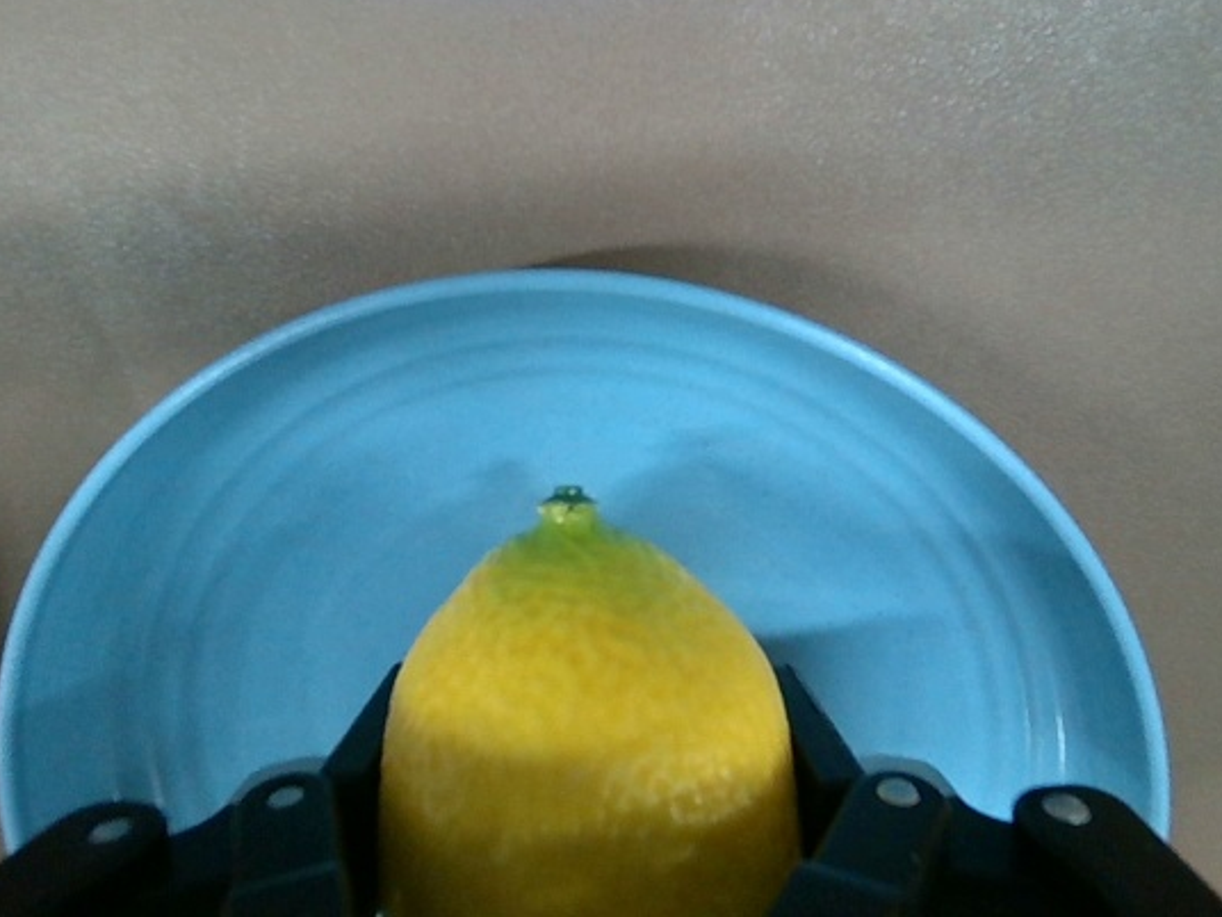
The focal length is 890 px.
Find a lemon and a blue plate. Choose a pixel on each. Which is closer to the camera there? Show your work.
Lemon: pixel (589, 758), depth ≈ 10.4 cm
Blue plate: pixel (265, 541), depth ≈ 15.9 cm
Comparison: 10.4 < 15.9
Closer: lemon
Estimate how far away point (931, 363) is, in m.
0.15
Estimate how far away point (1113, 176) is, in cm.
14.6
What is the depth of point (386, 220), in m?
0.15
